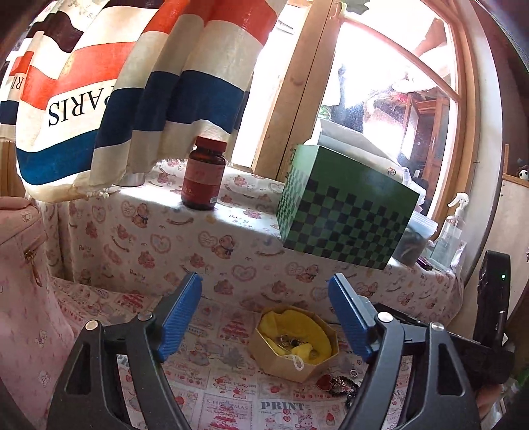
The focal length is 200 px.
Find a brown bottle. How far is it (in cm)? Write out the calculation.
Position in the image: (206, 163)
Endpoints: (185, 170), (222, 178)
Size in the image = sqrt((222 - 185)^2 + (178 - 170)^2) = 38 px
True size: about 5.4 cm
Distance from the camera = focal length * true size / size in the image = 200 * 5.4 / 38 = 28.4 cm
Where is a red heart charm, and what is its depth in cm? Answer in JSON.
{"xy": [324, 384], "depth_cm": 20.0}
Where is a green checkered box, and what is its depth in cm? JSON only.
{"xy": [342, 211], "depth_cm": 23.8}
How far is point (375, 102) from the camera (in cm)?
82.9
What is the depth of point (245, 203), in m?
0.367
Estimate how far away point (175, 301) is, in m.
0.083
